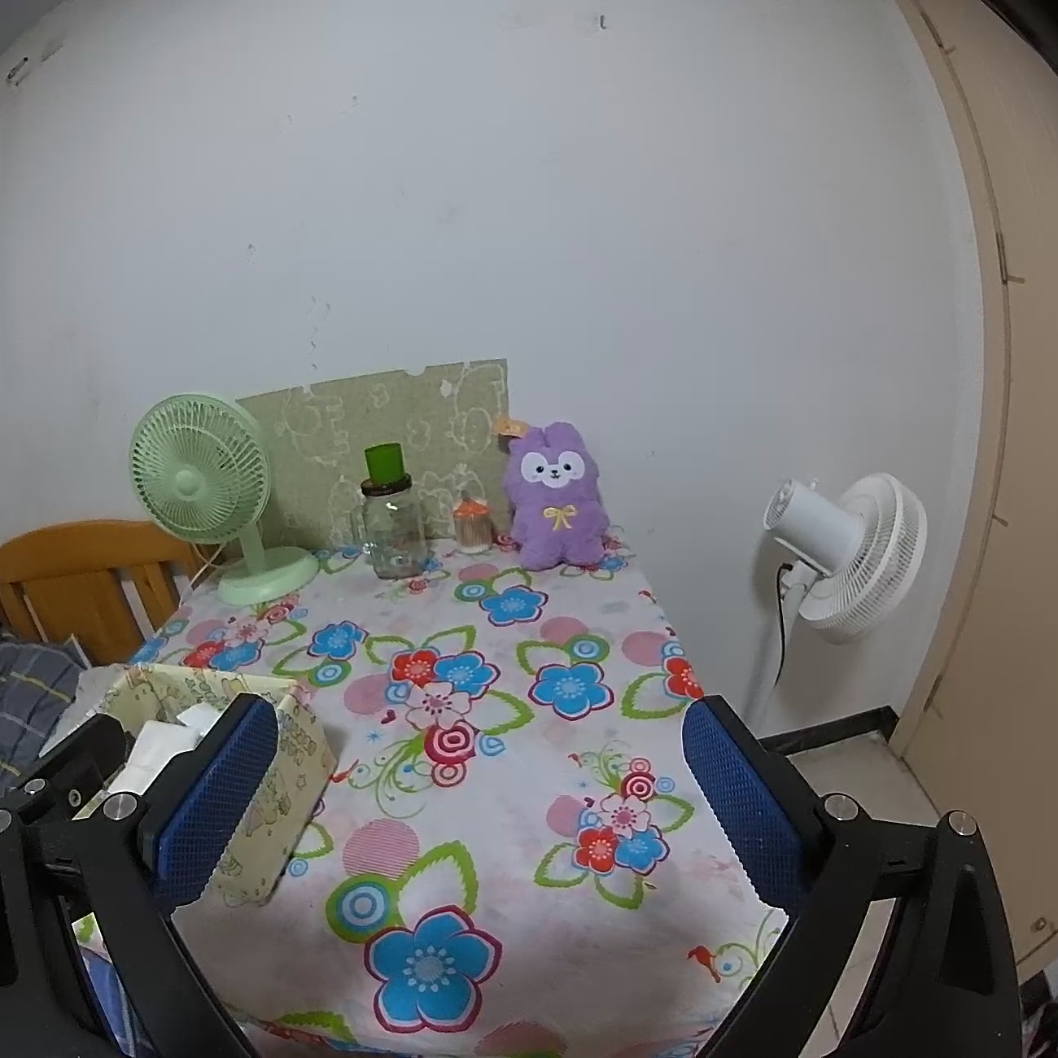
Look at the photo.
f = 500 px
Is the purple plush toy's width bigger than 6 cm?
Yes.
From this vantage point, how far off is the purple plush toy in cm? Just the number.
69.2
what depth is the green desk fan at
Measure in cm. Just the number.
56.3
